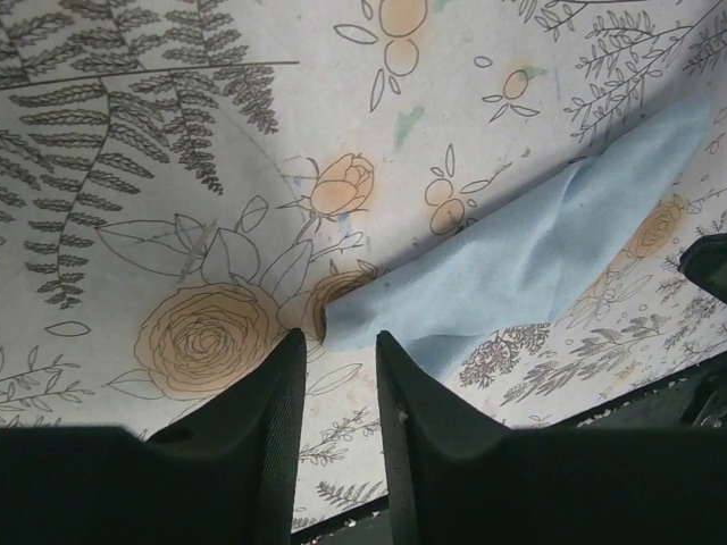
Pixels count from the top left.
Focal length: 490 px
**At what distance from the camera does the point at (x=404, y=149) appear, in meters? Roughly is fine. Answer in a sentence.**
The point at (x=404, y=149) sits 0.13 meters from the camera.

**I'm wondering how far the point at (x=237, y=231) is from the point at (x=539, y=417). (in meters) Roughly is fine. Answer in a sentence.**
The distance of the point at (x=539, y=417) from the point at (x=237, y=231) is about 0.20 meters.

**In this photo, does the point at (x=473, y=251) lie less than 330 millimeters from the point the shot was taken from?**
Yes.

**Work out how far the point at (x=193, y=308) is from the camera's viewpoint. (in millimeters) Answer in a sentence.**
Measured from the camera, the point at (x=193, y=308) is 128 millimeters away.

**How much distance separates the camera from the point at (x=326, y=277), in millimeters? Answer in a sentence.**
The camera is separated from the point at (x=326, y=277) by 144 millimeters.

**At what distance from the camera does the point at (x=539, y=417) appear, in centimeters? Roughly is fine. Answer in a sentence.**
The point at (x=539, y=417) appears at a camera distance of 25 centimeters.

